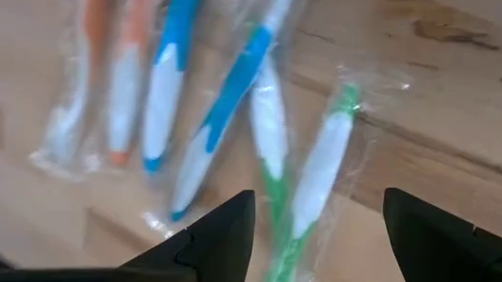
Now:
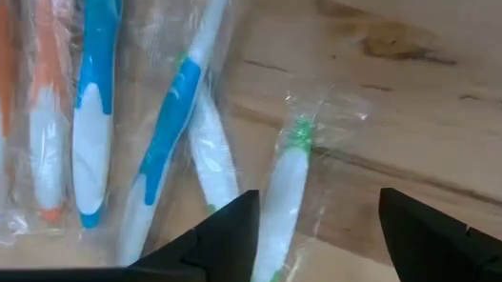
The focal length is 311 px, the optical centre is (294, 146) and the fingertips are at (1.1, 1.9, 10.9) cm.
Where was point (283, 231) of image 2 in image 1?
[322, 186]
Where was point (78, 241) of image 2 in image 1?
[140, 182]
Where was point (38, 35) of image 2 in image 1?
out of view
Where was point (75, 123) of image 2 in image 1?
[152, 77]
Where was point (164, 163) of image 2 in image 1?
[228, 116]
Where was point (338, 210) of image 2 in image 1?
[373, 173]
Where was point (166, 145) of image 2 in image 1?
[232, 100]
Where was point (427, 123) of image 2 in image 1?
[465, 101]
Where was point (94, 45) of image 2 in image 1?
[179, 9]
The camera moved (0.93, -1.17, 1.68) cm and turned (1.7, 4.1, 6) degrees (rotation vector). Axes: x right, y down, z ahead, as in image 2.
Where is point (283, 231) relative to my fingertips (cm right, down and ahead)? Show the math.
In image 1: (322, 186)
Lens distortion: small
Without the rotation = (322, 186) rotated by (-1.7, -4.1, -6) degrees = (304, 193)
Shift in y = 193 − 231 = -38 px
Pixels from centre = 193 − 146 = 47 px
Depth = (focal length × move down − pixels from centre × move ahead) ÷ shift = (311 × (-1.17) − 47 × 1.68) ÷ (-38) = (-363.87 − 78.96) ÷ (-38) = -442.83 ÷ (-38) = 11.7 cm
Right of the camera = (x − centre x) × depth ÷ focal length = (283 − 294) × 11.7 ÷ 311 = -0.4 cm
Down from the camera = (y − centre y) × depth ÷ focal length = (231 − 146) × 11.7 ÷ 311 = 3.2 cm
From the fingertips = (right, down, depth) − fingertips = (-0.4, 3.2, 11.7) − (1.1, 1.9, 10.9) = (-1.5, 1.3, 0.8) cm
Would the fingertips close on that exact spot? maybe
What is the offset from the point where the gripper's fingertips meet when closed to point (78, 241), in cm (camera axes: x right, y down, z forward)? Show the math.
In image 1: (140, 182)
Lens distortion: small
Without the rotation = (140, 182) rotated by (-1.7, -4.1, -6) degrees = (116, 211)
Shift in x = 116 − 78 = 38 px
Pixels from centre = 116 − 294 = -178 px
Depth = (focal length × move right − pixels from centre × move ahead) ÷ shift = (311 × 0.93 − (-178) × 1.68) ÷ 38 = (289.23 − (-299.04)) ÷ 38 = 588.27 ÷ 38 = 15.5 cm
Right of the camera ≈ -11.0 cm
Down from the camera ≈ 4.8 cm
From the fingertips = (right, down, depth) − fingertips = (-11.0, 4.8, 15.5) − (1.1, 1.9, 10.9) = (-12.1, 2.9, 4.6) cm
Would the fingertips close on that exact spot? no
